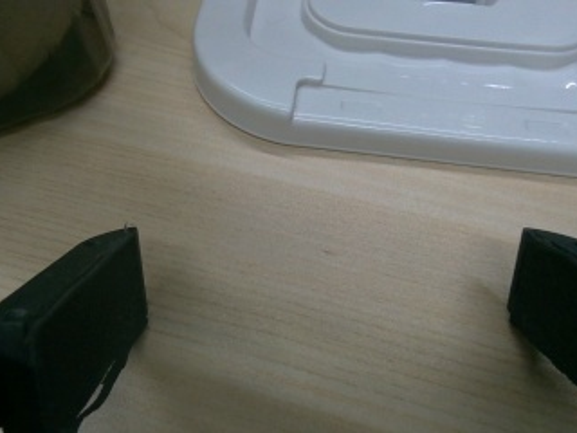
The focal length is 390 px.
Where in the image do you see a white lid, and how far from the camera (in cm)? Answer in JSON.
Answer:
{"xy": [453, 100], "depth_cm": 11.6}

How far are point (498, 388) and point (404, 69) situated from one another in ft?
0.31

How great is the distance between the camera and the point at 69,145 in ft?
0.41

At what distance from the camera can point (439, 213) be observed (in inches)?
4.35

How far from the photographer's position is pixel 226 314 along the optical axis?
0.322ft

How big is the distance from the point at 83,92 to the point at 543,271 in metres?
0.14

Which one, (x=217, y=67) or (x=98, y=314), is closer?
(x=98, y=314)

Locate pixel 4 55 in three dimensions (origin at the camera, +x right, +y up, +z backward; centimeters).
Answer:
(-7.7, 4.4, -10.5)

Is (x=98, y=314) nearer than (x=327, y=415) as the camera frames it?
Yes

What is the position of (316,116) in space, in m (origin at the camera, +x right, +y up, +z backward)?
(0.008, 0.029, -0.114)

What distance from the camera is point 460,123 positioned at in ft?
0.37

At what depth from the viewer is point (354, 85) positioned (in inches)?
4.72

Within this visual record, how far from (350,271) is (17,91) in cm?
11.0

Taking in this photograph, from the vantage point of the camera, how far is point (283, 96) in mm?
115

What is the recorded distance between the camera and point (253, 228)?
0.358 ft

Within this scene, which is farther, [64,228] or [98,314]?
[64,228]

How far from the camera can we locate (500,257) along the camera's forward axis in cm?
10.4

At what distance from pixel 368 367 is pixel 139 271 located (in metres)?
0.06
